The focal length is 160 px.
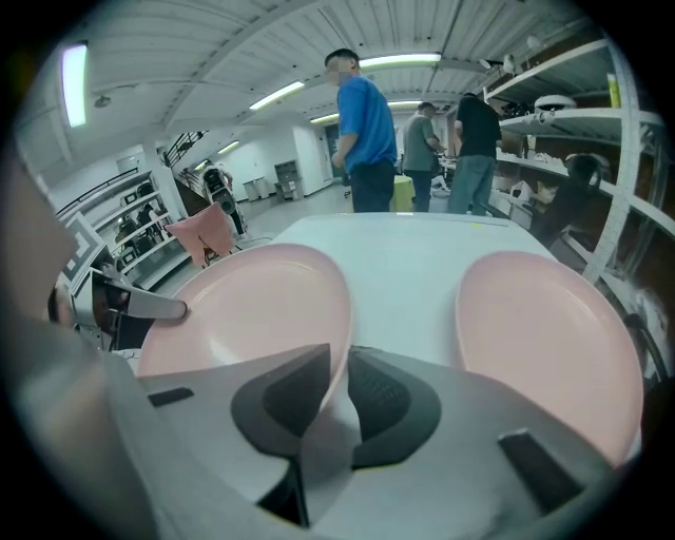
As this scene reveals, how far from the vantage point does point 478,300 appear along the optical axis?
12.9 cm

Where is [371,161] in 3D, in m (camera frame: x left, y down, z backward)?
(-0.184, -0.569, -0.768)

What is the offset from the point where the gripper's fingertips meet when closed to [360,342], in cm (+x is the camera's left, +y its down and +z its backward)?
(-2.7, 1.7, -3.1)

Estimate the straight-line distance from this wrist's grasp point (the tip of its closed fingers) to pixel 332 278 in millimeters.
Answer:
56

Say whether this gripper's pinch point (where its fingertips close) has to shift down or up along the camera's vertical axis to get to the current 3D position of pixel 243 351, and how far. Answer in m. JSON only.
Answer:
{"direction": "down", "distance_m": 0.031}

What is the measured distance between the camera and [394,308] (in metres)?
0.161

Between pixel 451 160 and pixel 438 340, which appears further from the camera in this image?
pixel 451 160

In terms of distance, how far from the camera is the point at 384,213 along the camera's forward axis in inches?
15.52

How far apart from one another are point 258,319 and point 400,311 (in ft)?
0.479

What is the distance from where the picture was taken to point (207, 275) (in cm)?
16.2

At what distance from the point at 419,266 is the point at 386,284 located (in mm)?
59

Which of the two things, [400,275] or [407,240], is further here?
[407,240]

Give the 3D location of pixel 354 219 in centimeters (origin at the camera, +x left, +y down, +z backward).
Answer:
(-4.2, -11.6, -38.9)

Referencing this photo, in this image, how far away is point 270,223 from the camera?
133.18 inches

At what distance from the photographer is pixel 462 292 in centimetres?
12.4

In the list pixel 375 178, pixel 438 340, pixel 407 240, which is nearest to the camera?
pixel 438 340

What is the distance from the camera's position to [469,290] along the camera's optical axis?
0.129 metres

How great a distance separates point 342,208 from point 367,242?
333.2 centimetres

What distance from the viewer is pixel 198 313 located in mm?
147

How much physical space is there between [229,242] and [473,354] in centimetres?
213.9

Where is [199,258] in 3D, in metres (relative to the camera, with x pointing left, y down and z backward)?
(1.599, -0.084, -1.504)

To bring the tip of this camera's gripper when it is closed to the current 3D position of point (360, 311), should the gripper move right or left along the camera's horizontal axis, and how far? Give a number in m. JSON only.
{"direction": "right", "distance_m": 0.031}

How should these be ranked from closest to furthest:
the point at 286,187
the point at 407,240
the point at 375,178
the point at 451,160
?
the point at 407,240 < the point at 375,178 < the point at 451,160 < the point at 286,187

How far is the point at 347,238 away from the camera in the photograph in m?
0.308

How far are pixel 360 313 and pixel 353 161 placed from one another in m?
0.895

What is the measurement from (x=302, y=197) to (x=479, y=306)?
18.844 ft

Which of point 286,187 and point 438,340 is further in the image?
point 286,187
